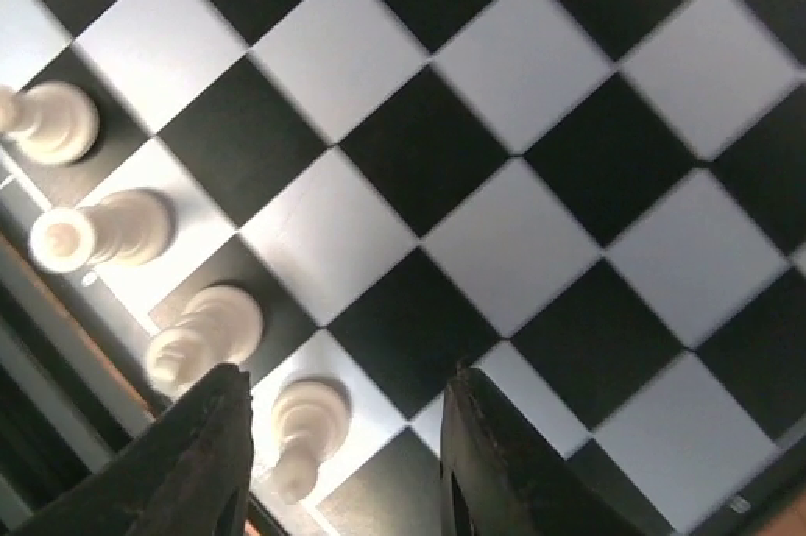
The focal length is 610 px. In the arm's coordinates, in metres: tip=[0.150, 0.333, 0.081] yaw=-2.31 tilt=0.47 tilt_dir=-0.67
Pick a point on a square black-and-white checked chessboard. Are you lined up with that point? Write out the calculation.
Square black-and-white checked chessboard: pixel (479, 86)
Where the gripper would land: (363, 330)
Gap right in the picture: about 0.027 m
Gap up in the picture: about 0.059 m
Picture right, in the arm's axes = (cos(yaw), sin(yaw)) = (cos(-2.31), sin(-2.31)) = (-0.674, -0.739)
Picture up, in the arm's axes = (-sin(yaw), cos(yaw)) = (0.739, -0.674)
Move = gap right * picture right + gap up * picture up = 0.027 * (-0.674, -0.739) + 0.059 * (0.739, -0.674) = (0.025, -0.060) m
Target = tip + move = (0.150, 0.333) + (0.025, -0.060) = (0.175, 0.273) m
Distance to move = sqrt(0.025^2 + (-0.060)^2) = 0.065 m
Lined up (within 0.02 m)? 0.065 >= 0.02, so no
